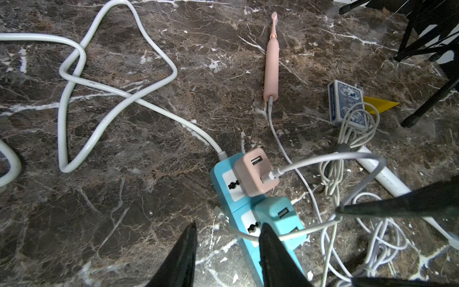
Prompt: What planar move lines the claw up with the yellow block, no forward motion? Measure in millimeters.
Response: I'd say 308 mm right and 2 mm up.

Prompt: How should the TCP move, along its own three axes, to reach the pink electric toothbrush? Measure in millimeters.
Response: It needs 84 mm right, 58 mm up and 247 mm forward.

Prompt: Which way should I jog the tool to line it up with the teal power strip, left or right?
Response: I'd say right.

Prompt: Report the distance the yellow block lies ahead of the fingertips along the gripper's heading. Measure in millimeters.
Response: Around 244 mm to go.

